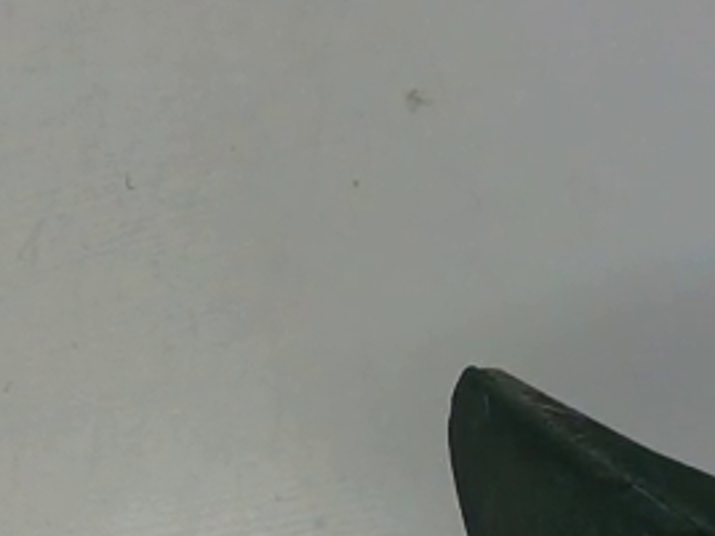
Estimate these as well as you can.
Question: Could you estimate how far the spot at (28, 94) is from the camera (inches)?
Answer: Around 21 in.

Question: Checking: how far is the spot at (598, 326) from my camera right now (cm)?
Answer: Around 46 cm.

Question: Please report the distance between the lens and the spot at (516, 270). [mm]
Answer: Around 473 mm.

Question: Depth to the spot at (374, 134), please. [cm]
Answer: Around 50 cm.

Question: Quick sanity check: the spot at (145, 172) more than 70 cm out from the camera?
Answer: No.

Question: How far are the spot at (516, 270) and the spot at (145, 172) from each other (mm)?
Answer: Around 181 mm.

